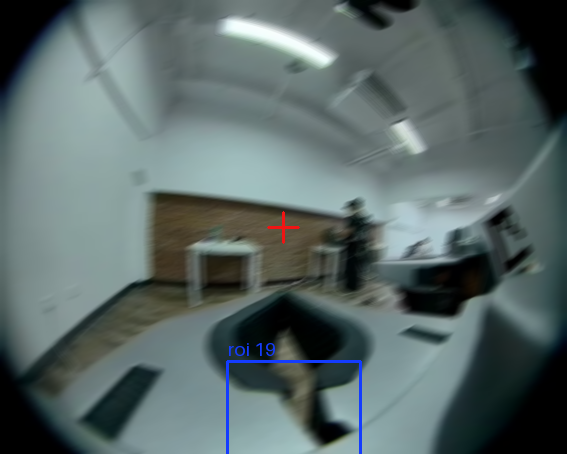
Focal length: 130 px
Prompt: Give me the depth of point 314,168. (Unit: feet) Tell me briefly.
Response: The z-distance from the camera to point 314,168 is 8.4ft.

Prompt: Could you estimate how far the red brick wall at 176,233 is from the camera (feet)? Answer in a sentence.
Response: The estimated depth of the red brick wall at 176,233 from the camera is 5.7ft.

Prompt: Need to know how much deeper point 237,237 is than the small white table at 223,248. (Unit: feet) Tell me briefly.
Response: Depth-wise, point 237,237 exceeds the small white table at 223,248 by 2.0ft.

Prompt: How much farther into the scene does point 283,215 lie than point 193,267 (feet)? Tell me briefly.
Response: Along the depth axis, point 283,215 lies beyond point 193,267 by 3.6ft.

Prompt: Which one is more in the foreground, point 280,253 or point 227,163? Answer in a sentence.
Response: Looking at point 280,253 and point 227,163, what sits nearer the lens is point 227,163.

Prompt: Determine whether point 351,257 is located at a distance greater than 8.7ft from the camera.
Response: no

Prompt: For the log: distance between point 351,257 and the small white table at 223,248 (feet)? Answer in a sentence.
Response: A string stretched from point 351,257 to the small white table at 223,248 would measure 6.4ft.

